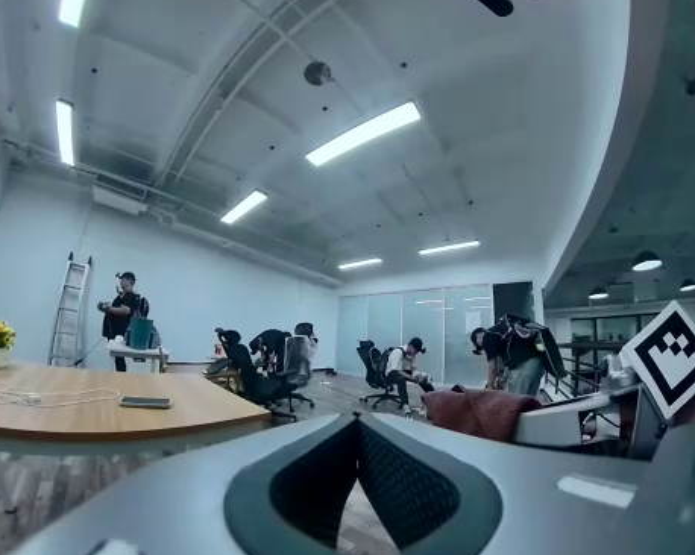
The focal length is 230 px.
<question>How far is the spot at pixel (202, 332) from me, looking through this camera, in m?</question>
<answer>3.928 m</answer>
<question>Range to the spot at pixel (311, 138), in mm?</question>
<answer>2986 mm</answer>
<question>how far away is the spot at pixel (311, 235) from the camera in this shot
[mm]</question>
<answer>6024 mm</answer>
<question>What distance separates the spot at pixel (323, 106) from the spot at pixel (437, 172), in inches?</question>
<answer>81.6 in</answer>
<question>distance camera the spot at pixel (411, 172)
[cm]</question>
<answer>361.2 cm</answer>
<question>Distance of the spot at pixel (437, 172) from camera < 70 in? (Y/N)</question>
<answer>N</answer>
